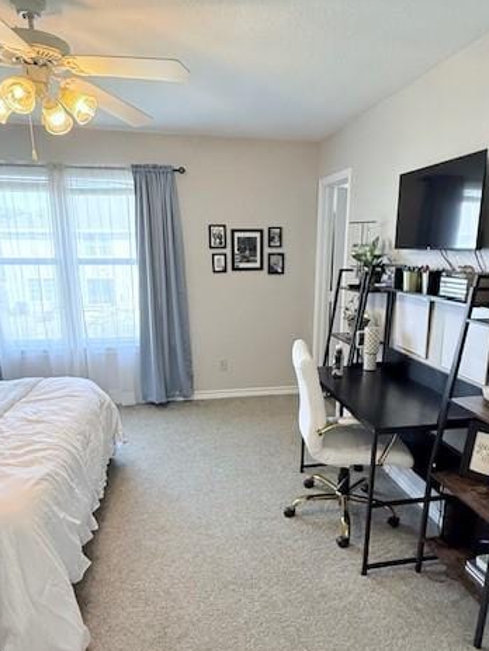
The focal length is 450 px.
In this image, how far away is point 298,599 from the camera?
1941 mm

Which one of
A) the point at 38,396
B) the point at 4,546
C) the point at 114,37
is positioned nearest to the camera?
the point at 4,546

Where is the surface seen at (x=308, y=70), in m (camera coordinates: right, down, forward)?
(0.37, -1.44, 2.64)

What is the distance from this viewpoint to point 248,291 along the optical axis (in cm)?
455

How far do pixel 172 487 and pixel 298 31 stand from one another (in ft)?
8.64

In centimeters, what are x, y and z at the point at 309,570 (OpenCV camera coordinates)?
(32, 121, 213)

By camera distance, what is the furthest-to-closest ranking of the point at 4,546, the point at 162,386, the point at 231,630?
1. the point at 162,386
2. the point at 231,630
3. the point at 4,546

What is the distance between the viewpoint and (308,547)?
229 centimetres

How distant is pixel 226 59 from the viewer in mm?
2504

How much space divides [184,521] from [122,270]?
2511 mm

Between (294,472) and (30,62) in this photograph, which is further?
(294,472)

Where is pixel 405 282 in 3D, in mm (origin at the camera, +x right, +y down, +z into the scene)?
(969, -252, 2696)

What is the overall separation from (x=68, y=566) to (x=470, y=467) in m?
1.77

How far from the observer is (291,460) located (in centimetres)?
322

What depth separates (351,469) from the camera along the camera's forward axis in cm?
315

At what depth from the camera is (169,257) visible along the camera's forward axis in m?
4.25

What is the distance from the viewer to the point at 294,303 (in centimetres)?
466

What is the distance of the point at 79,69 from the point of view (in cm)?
195

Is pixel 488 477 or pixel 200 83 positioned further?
pixel 200 83

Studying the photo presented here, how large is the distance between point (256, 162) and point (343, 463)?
3.11 meters

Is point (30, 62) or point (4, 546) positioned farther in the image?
point (30, 62)

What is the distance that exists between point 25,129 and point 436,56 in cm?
328

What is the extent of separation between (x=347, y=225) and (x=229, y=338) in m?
1.63
